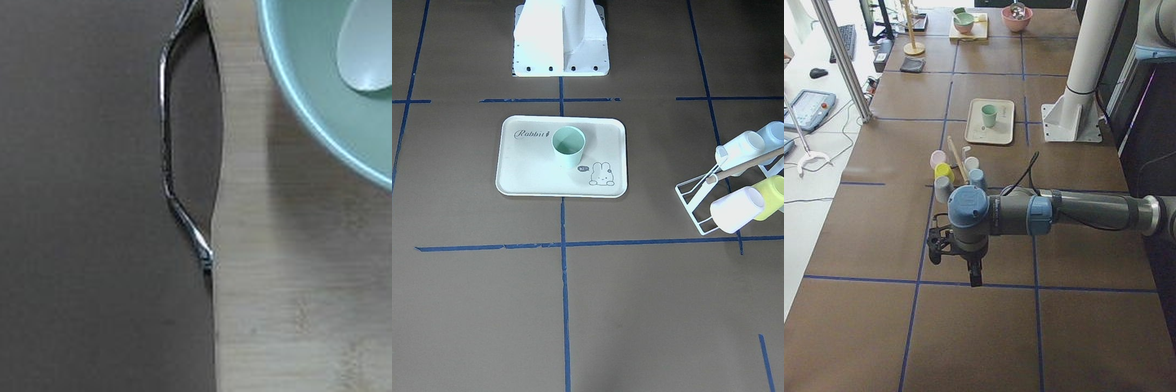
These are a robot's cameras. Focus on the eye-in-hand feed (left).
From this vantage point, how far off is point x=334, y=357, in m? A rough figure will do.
0.32 m
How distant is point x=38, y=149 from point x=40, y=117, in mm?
13 mm
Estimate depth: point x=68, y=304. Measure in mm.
345 mm
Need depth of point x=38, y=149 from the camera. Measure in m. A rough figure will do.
0.35 m
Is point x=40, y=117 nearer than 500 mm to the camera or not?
Yes
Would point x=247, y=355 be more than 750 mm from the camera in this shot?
No
